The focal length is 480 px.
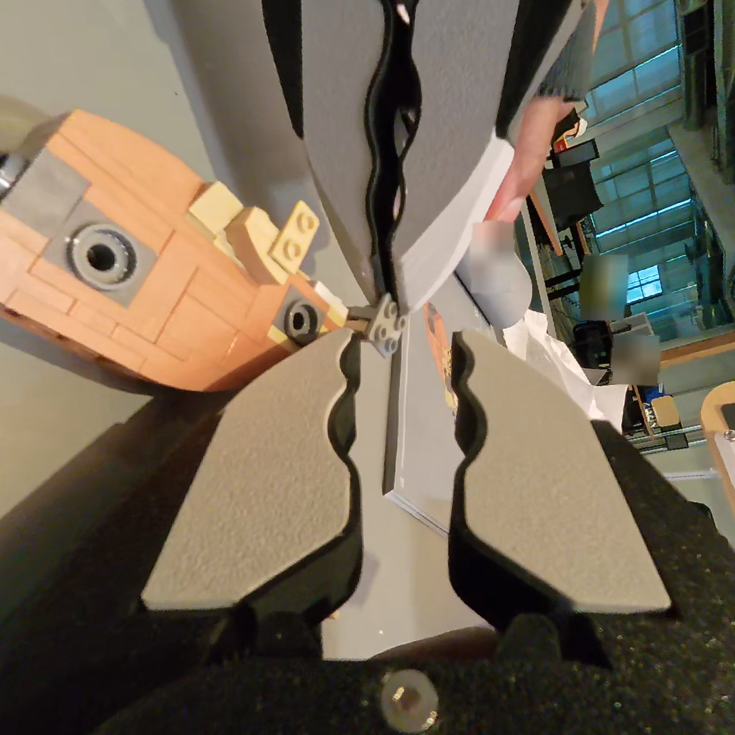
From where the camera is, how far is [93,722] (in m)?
0.053

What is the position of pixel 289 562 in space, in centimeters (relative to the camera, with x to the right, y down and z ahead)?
(-1.0, 2.7, 6.8)

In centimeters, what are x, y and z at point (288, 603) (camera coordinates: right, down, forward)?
(-1.0, 3.3, 6.8)

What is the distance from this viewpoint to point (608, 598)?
61 mm

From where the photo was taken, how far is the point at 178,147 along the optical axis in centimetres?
15.0

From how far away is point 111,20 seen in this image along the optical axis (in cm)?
14.3

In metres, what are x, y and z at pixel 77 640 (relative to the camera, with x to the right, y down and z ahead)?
(-0.034, 0.033, 0.061)

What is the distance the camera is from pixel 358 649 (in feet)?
0.496

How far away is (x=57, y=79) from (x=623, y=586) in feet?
0.518

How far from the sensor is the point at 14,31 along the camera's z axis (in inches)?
4.62

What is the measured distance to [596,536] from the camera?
6.9 centimetres

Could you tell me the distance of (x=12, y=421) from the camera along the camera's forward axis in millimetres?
94

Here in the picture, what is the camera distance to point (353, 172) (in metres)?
0.136
